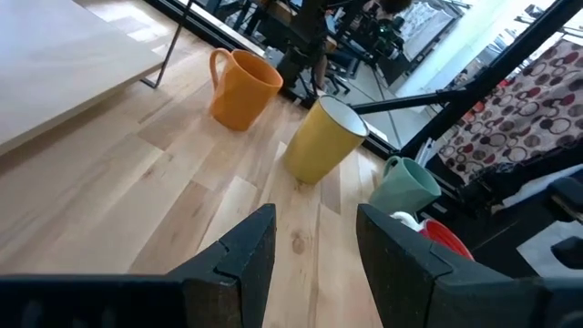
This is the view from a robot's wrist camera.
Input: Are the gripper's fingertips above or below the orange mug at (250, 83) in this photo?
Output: Below
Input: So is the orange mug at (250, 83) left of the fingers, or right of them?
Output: Left
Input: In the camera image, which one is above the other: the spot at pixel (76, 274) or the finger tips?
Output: The finger tips
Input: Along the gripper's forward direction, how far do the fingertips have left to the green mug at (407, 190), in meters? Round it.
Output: 0.36 meters
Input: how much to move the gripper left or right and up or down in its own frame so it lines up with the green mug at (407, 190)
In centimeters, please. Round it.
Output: Right by 18 centimeters, down by 15 centimeters
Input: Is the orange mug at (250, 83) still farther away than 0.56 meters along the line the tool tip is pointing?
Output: Nope
